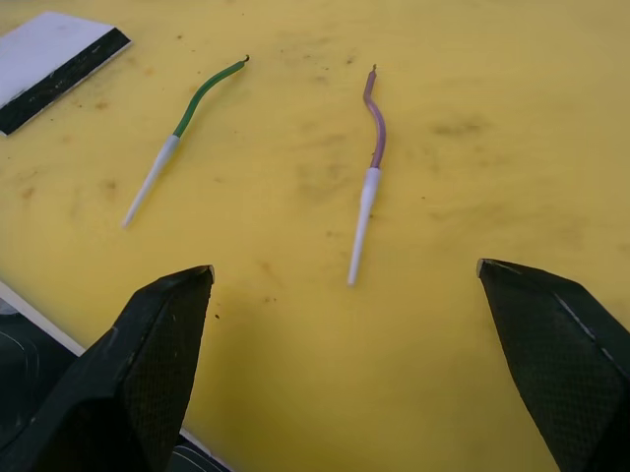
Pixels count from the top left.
Is point (275, 281) less than 3.1 inches away from where the picture was taken? Write 1 for yes and 0 for no. 0
Is point (242, 450) less than 2 inches away from where the picture was taken? Write 1 for yes and 0 for no. 0
Is point (324, 54) less than 4 inches away from where the picture was taken? Write 1 for yes and 0 for no. 0
Is point (465, 457) less than 2 inches away from where the picture was taken? Write 1 for yes and 0 for no. 0
Is point (541, 430) less than 1 inch away from where the picture was taken? Write 1 for yes and 0 for no. 0
Is point (175, 138) less than 14 inches away from where the picture was taken? Write 1 for yes and 0 for no. 1
I'm checking: point (35, 309) further than 3 inches from the camera? Write 1 for yes and 0 for no. 1
